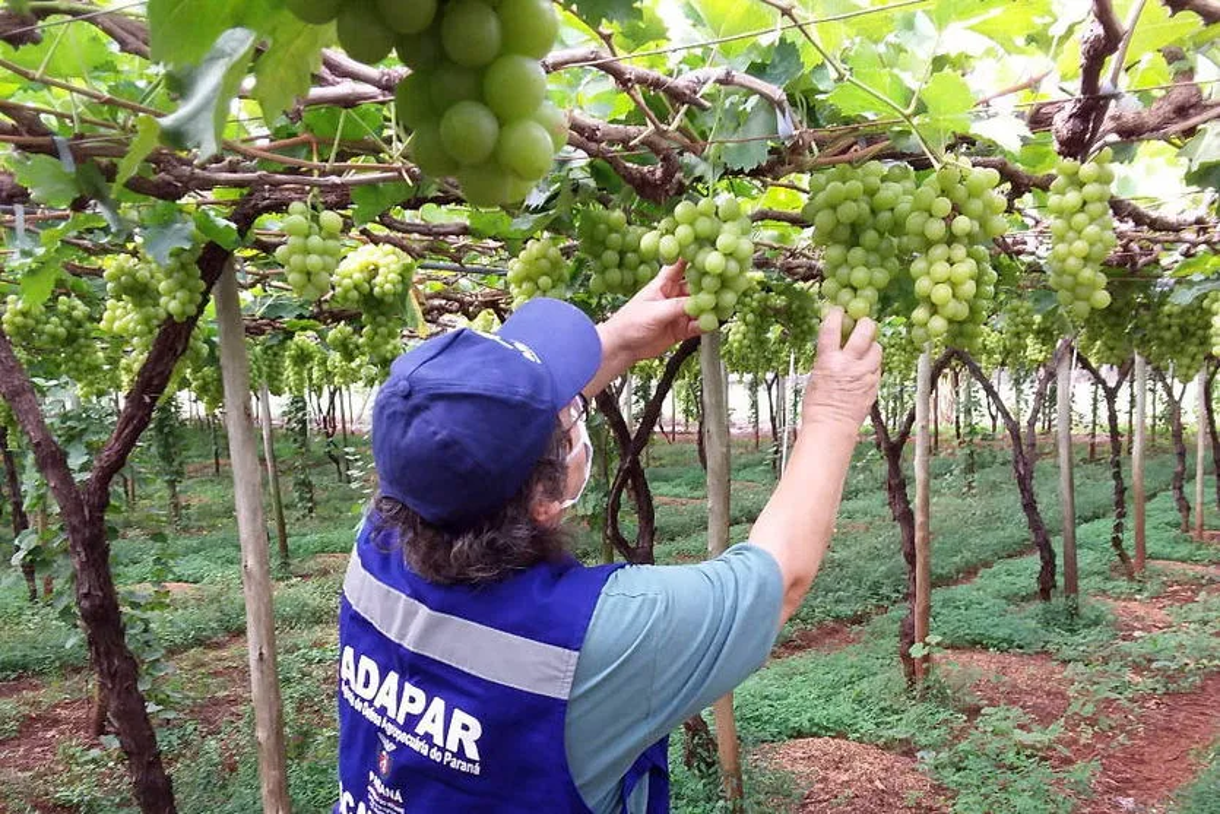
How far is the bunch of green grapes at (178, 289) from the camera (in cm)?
291.2
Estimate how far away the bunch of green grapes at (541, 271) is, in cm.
244.1
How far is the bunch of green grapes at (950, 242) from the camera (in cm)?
149.2
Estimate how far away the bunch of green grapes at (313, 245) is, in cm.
255.1
